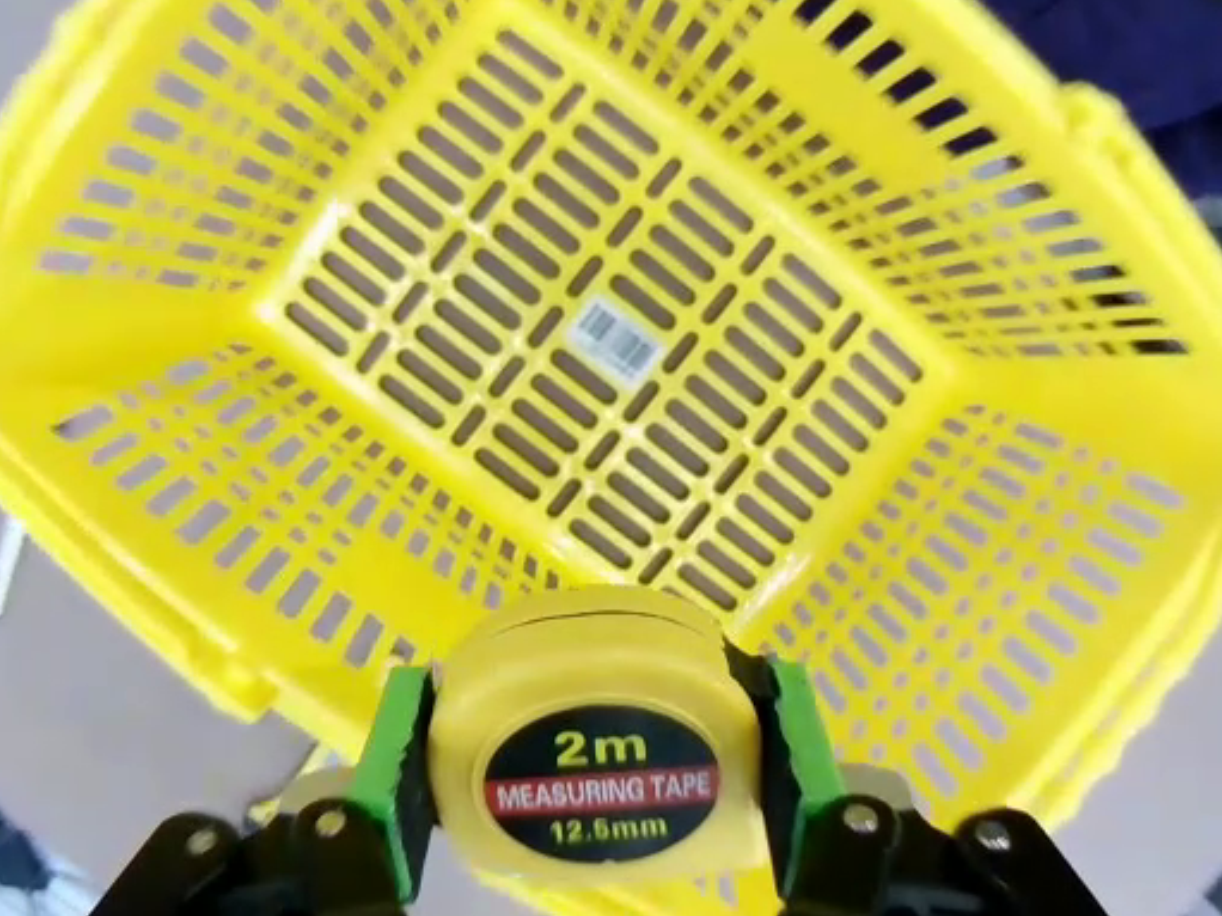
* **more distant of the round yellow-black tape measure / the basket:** The basket.
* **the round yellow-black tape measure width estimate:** 5 centimetres.
